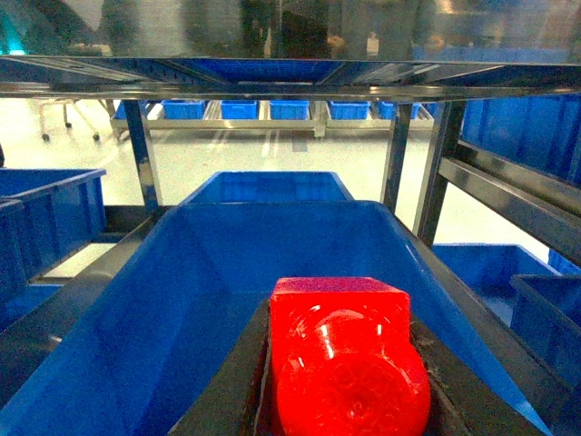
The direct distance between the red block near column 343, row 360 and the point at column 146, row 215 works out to one hundred six centimetres.
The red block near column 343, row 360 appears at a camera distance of six centimetres.
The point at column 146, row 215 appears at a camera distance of one hundred three centimetres.
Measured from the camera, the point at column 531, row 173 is sixty-four centimetres away.
